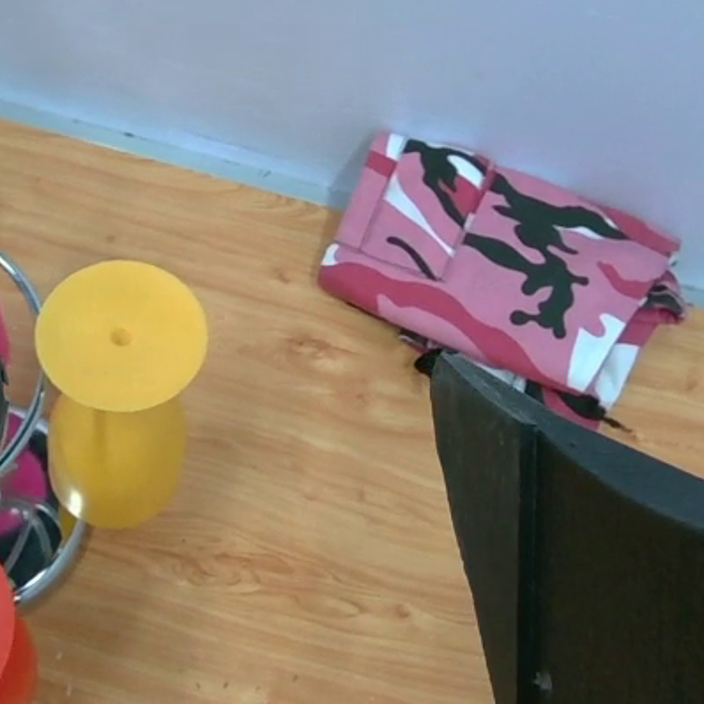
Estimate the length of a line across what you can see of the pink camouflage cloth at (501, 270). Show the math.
Real size: about 25.7 cm
Opposite edges: (353, 200), (646, 338)
Size in pixels = sqrt((646 - 353)^2 + (338 - 200)^2) = 324 px
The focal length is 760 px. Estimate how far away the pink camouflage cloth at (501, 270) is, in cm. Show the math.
Distance = focal length * real size / size in pixels = 760 * 25.7 / 324 = 60.3 cm
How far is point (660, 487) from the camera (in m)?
0.08
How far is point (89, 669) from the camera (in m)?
0.48
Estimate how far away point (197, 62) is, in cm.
65.3
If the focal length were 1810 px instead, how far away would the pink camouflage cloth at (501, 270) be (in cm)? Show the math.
Distance = focal length * real size / size in pixels = 1810 * 25.7 / 324 = 143.6 cm
